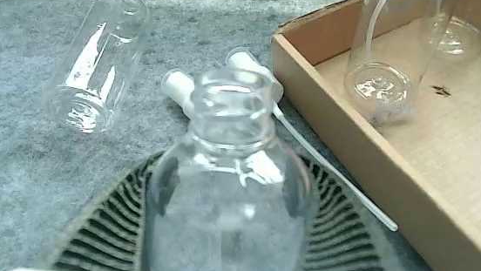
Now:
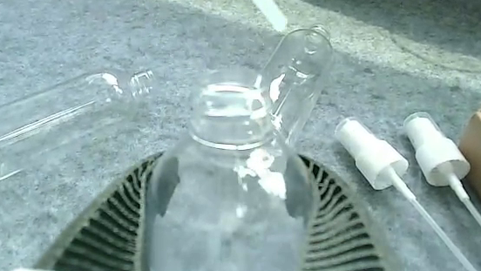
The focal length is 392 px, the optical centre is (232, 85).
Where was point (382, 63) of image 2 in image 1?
[205, 9]
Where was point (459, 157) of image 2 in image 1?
[274, 80]
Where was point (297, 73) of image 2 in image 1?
[120, 39]
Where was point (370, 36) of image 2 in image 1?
out of view
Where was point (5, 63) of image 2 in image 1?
out of view
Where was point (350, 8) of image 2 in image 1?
out of view
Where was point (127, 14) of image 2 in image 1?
out of view
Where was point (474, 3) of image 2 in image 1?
out of view
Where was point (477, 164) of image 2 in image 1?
[286, 81]
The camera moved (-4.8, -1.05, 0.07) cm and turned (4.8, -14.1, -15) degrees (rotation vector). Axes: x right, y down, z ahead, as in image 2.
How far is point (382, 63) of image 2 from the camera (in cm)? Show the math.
Same point in image 1: (205, 9)
Lens distortion: small
Corrected for the turn = (205, 9) rotated by (-4.8, 14.1, 15) degrees = (318, 50)
Disparity in x = 318 - 382 = -64 px
Pixels from centre = 318 - 232 = 86 px
Depth = (focal length * move right - pixels from centre * move ahead) / disparity = (392 * (-4.8) - 86 * 0.07) / (-64) = (-1881.6 - 6.02) / (-64) = -1887.62 / (-64) = 29.5 cm
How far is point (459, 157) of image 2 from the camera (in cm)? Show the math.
Same point in image 1: (274, 80)
Lens distortion: small
Corrected for the turn = (274, 80) rotated by (-4.8, 14.1, 15) degrees = (371, 138)
Disparity in x = 371 - 459 = -88 px
Pixels from centre = 371 - 232 = 139 px
Depth = (focal length * move right - pixels from centre * move ahead) / disparity = (392 * (-4.8) - 139 * 0.07) / (-88) = (-1881.6 - 9.73) / (-88) = -1891.33 / (-88) = 21.5 cm
